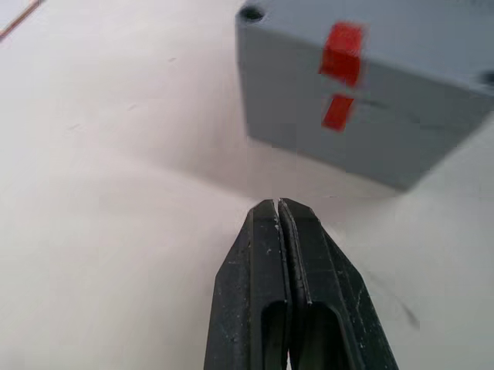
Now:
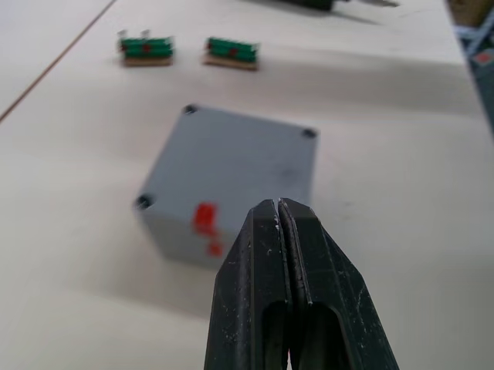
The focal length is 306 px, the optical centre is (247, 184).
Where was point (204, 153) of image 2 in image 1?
out of view
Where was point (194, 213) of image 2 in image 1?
[330, 35]
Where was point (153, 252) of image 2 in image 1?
[240, 127]
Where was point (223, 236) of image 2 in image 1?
[366, 77]
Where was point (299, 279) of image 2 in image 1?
on the gripper
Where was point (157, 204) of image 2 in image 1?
[270, 18]
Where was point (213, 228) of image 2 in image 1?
[359, 59]
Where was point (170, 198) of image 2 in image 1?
[291, 13]
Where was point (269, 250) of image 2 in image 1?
on the gripper
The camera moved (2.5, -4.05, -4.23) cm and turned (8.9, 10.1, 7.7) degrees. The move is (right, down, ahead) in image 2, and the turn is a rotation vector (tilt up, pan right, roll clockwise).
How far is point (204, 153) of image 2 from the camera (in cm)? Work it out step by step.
Same point in image 1: out of view, so can't triangulate
Depth by eye: about 14.9 cm
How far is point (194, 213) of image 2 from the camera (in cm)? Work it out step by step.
Same point in image 1: (330, 35)
Lens distortion: small
With the camera's turn undone = (330, 35) rotated by (-8.9, -10.1, -7.7) degrees = (255, 88)
Disparity in y = 88 - 213 = -125 px
Pixels from centre = 88 - 184 = -96 px
Depth = (focal length * move down - pixels from centre * move ahead) / disparity = (306 * (-4.05) - (-96) * (-4.23)) / (-125) = (-1239.3 - 406.08) / (-125) = -1645.38 / (-125) = 13.2 cm
